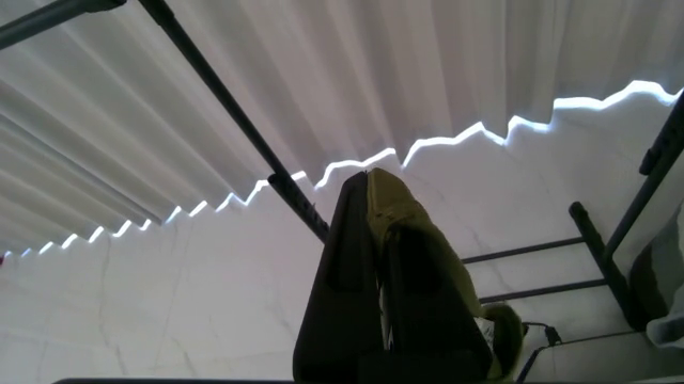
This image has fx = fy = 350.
Estimate depth: point (369, 49). Tell me briefly. Looking through the camera, point (369, 49) is about 1137mm away.
which is nearer, point (234, 261) or point (55, 67)
Answer in a sentence. Between point (55, 67) and point (234, 261), the nearer to the camera turns out to be point (55, 67).
Q: distance between point (205, 31) and point (234, 261)? Tell me briefly. Measured point to point, point (205, 31) and point (234, 261) are 941mm apart.
Depth of point (485, 239) from the viewer? Tell me briefly. The depth of point (485, 239) is 1217mm.
i need the depth for point (207, 193)
Tell me briefly. In this image, the depth of point (207, 193) is roughly 1671mm.
Give the depth of point (123, 72) relative to the camera. Tell me briefly. In camera coordinates, point (123, 72) has a depth of 1150mm.
From where this photo was taken, how far away is point (205, 31)? Tell me briefly. The camera's distance to point (205, 31) comes out to 1056mm.
